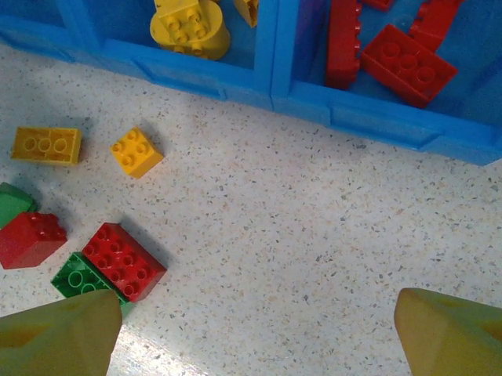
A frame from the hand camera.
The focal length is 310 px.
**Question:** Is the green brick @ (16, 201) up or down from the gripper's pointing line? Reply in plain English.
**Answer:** Go down.

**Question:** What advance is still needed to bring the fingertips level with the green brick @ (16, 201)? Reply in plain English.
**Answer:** 0.169 meters in the pointing direction.

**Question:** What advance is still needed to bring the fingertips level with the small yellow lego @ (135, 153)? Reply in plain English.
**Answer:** 0.179 meters in the pointing direction.

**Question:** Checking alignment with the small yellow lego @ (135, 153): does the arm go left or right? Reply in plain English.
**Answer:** The small yellow lego @ (135, 153)? left.

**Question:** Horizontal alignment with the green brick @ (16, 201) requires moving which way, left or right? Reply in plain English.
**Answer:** I'd say left.

